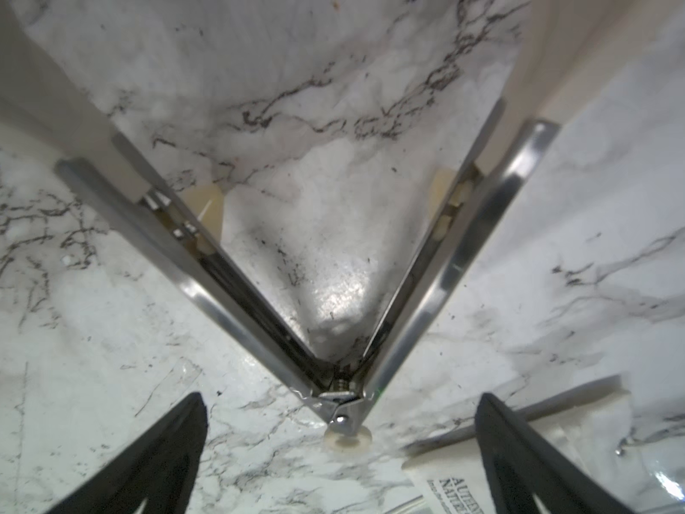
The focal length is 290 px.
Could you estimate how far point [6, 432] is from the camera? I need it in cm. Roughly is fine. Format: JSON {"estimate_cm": 17}
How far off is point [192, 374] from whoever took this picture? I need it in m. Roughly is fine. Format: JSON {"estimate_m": 0.15}
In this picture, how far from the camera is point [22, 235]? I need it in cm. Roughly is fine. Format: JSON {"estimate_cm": 11}
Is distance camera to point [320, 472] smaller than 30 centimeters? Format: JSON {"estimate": true}
